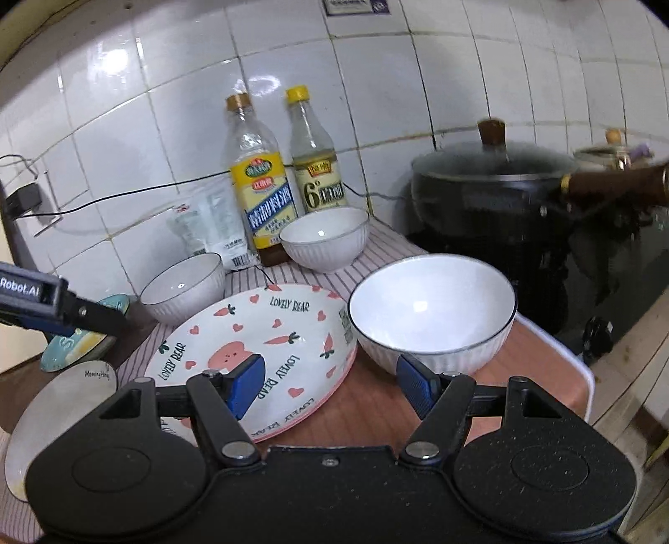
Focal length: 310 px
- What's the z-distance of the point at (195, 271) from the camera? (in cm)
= 39
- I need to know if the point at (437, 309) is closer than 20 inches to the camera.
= Yes
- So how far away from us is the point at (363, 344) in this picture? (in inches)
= 7
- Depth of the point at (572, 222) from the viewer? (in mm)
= 263
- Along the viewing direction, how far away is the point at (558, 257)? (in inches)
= 13
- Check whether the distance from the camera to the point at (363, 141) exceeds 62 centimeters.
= No
